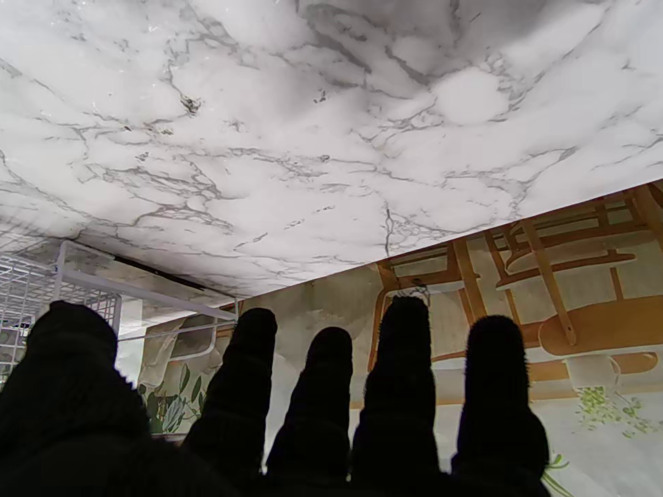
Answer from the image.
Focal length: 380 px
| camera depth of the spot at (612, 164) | 282 mm |
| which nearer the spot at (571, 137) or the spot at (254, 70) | the spot at (254, 70) |
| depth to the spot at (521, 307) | 531 mm |
